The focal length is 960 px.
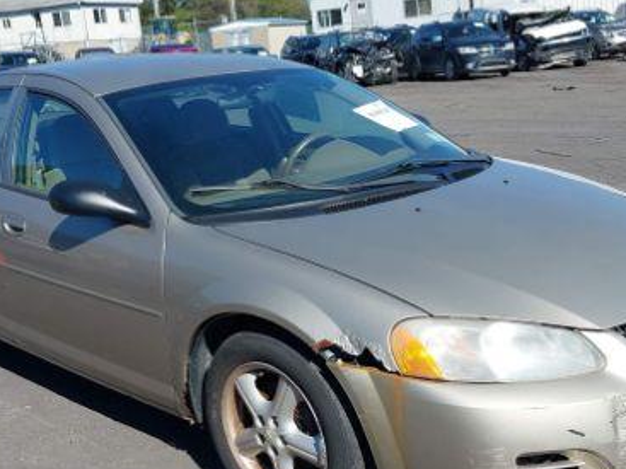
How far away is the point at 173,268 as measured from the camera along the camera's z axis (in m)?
3.47

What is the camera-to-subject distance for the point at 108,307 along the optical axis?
150 inches

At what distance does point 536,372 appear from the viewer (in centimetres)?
281

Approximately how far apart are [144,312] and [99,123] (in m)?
0.83

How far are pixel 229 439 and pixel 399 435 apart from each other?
0.84 m

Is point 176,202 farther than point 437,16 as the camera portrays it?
No

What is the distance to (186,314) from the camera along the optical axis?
3439mm

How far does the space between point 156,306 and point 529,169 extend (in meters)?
1.81

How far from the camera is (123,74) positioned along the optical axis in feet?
14.2

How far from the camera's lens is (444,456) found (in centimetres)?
283

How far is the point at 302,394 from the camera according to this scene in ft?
10.3

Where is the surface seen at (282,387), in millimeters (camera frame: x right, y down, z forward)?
(-104, 521, 3243)

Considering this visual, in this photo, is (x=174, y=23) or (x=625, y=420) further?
(x=174, y=23)

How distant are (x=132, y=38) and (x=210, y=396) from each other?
6555 cm

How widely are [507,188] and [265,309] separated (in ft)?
4.18

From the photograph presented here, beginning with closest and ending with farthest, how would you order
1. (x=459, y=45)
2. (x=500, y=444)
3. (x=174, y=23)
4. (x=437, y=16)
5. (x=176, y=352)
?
1. (x=500, y=444)
2. (x=176, y=352)
3. (x=459, y=45)
4. (x=437, y=16)
5. (x=174, y=23)

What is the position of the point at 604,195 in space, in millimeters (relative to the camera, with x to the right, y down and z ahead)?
(1213, -163, 3967)

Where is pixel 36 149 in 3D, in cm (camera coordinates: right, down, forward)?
(-123, -38, 432)

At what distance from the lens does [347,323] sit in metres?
2.95

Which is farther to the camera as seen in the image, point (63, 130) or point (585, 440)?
point (63, 130)

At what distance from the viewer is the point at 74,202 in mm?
3603

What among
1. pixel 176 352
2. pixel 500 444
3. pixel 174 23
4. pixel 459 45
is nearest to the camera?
pixel 500 444

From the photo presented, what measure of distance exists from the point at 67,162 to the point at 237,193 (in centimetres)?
88
